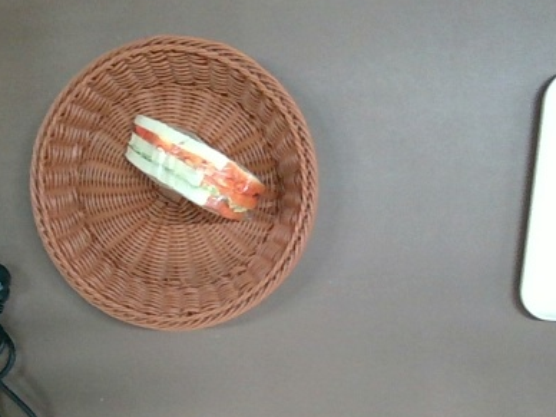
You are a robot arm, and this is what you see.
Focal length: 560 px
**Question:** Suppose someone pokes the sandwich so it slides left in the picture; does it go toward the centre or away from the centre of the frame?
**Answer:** Away from the centre

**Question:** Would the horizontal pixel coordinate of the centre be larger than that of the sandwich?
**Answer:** Yes

